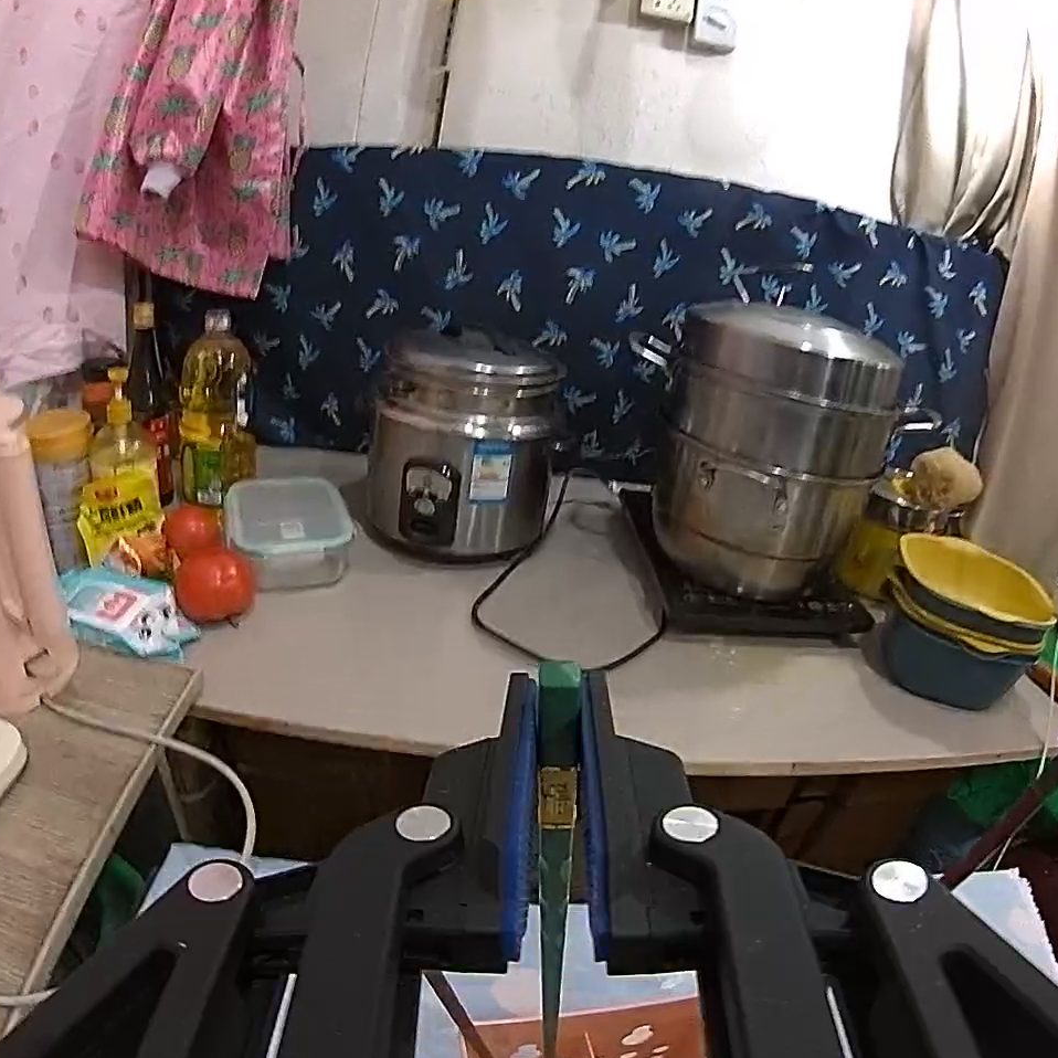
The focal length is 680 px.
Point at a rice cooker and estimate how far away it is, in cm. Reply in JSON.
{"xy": [471, 450], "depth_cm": 77.8}
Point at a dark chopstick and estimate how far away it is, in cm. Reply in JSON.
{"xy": [477, 1047], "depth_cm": 23.4}
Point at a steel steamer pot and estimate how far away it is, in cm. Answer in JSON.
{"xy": [778, 450], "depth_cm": 70.3}
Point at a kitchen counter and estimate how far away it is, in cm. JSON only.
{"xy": [445, 670], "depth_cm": 65.8}
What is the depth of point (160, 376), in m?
0.797
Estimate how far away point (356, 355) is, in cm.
103.9
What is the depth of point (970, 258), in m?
0.948
